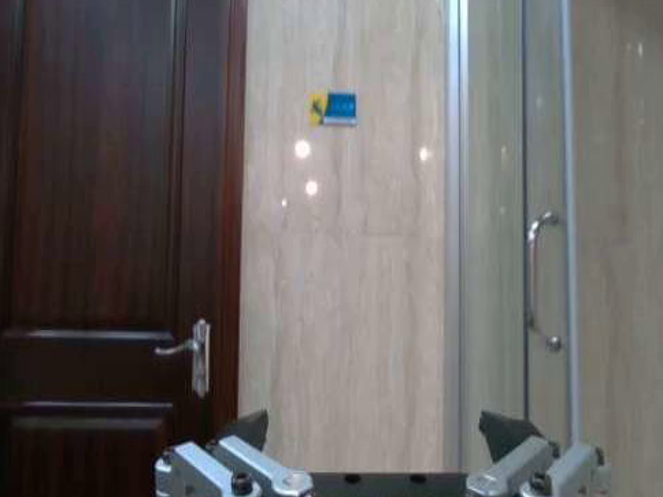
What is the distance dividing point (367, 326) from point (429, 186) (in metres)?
0.307

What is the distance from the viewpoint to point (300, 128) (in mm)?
1135

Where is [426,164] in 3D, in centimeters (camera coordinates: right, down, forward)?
(24.2, -15.8, 112.8)

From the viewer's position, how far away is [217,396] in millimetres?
1044

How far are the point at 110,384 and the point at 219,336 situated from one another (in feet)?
1.113

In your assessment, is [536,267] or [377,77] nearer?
[536,267]

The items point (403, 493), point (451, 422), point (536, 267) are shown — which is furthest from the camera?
point (451, 422)

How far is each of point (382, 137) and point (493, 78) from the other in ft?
0.974

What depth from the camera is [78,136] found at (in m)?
1.225

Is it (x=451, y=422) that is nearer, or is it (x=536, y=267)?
(x=536, y=267)

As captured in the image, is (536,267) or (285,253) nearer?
(536,267)

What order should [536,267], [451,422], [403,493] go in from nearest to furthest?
[403,493], [536,267], [451,422]

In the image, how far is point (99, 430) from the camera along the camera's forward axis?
1.148 metres

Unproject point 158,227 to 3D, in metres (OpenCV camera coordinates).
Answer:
(-0.456, -0.040, 1.202)

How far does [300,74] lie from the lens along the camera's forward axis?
114.9 cm

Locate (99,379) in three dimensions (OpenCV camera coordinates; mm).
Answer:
(-597, 255, 1161)

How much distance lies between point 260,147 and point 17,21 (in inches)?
28.51

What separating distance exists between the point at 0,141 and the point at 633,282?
5.455ft

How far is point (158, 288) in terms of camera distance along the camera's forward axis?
118.5 cm

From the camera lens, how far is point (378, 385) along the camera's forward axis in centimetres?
106.8

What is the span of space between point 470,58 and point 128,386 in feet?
3.536

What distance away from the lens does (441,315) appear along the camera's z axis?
1.086 m

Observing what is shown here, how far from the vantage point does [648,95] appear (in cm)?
113.7
